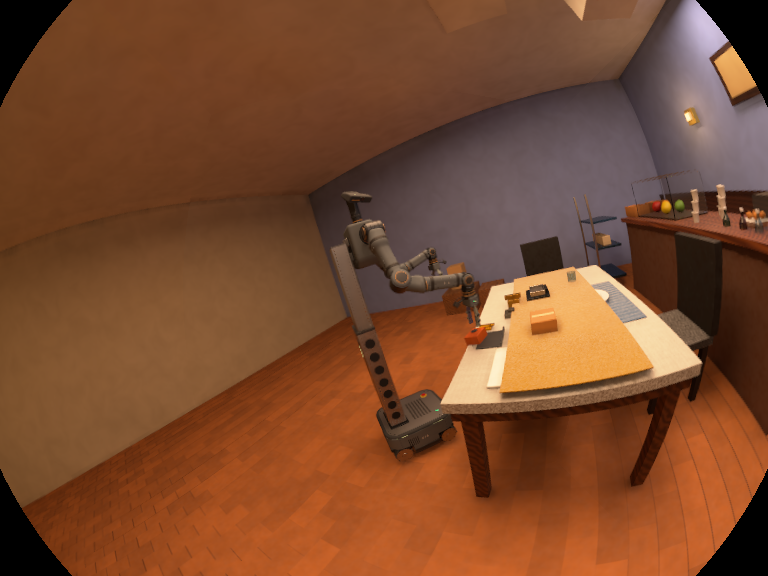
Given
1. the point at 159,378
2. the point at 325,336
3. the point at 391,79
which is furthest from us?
the point at 325,336

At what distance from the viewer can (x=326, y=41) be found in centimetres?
148.6

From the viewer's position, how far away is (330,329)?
18.965ft

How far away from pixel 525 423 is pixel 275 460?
1.956 m

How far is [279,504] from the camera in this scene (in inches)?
46.35

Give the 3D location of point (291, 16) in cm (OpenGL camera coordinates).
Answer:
(-70.8, 207.8, -106.0)

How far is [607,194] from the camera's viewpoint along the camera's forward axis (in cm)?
300.0

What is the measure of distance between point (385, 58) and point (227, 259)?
4.076 m

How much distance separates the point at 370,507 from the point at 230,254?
178.91 inches

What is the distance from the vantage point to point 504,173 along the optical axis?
386.4cm

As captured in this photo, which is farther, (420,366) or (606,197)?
(606,197)

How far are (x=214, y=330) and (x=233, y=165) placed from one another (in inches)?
106.68

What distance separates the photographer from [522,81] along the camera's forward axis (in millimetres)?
2646

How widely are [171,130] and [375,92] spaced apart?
97.57 inches

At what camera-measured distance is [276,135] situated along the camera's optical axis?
286.7 cm

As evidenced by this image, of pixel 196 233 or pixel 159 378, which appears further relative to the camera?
pixel 196 233

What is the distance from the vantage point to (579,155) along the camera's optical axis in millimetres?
3067

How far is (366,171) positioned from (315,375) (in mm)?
4207

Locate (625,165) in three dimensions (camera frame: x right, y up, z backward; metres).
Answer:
(4.181, 2.121, -2.637)

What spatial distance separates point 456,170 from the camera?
4271 millimetres

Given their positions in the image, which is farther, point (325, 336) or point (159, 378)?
point (325, 336)

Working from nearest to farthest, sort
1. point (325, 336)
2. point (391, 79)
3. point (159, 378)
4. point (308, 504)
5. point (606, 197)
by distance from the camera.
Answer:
point (308, 504)
point (391, 79)
point (159, 378)
point (606, 197)
point (325, 336)

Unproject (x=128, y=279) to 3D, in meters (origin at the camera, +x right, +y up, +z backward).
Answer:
(-3.846, 0.128, -2.475)
